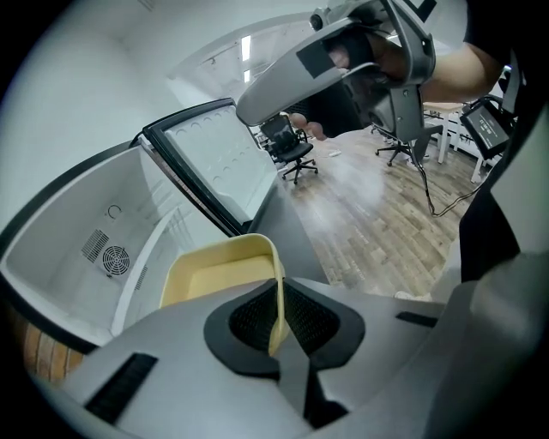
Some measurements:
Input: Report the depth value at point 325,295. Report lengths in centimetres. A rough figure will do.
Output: Its depth is about 8 cm.
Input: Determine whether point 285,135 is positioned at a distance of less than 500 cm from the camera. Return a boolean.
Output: true
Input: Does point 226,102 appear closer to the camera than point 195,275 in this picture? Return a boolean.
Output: false
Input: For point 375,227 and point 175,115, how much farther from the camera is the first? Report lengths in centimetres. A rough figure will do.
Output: The gap is 77 cm.
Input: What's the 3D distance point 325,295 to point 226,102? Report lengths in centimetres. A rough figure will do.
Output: Somewhere around 67 cm.
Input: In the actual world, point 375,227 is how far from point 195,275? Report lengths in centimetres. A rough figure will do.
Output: My estimate is 134 cm.
